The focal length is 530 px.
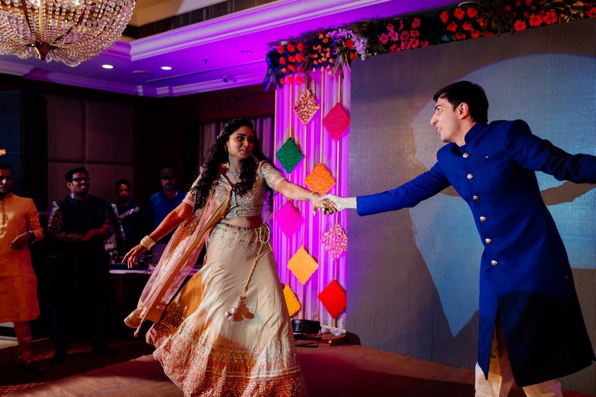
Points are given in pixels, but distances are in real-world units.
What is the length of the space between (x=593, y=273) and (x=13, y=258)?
4.64 m

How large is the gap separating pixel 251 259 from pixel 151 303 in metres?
0.67

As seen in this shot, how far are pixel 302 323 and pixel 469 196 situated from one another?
2851mm

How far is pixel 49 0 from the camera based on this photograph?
3.33m

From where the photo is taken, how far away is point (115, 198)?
307 inches

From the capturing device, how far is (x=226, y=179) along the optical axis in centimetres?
331

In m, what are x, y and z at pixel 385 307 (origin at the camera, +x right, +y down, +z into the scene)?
(0.78, 0.97, 4.68)

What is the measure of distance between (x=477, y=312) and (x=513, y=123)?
225 cm

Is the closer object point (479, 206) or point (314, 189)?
point (479, 206)

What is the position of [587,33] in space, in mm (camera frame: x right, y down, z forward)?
(2002, -1143, 3645)

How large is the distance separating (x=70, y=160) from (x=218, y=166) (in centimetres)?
466

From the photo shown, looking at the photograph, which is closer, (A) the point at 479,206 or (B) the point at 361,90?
(A) the point at 479,206

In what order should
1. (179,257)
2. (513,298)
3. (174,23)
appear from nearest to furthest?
(513,298)
(179,257)
(174,23)

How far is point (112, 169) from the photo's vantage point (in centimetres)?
773

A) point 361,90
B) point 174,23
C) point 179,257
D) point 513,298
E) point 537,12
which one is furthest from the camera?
point 174,23

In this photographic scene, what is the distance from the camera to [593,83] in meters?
3.61

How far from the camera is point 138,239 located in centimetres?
672

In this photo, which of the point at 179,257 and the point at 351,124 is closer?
the point at 179,257

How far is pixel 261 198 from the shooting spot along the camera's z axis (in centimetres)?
324

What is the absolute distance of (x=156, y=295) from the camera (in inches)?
125

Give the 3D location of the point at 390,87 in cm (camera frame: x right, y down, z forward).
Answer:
(82, -99, 466)

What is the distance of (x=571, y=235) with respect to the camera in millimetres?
3725

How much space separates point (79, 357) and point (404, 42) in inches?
160
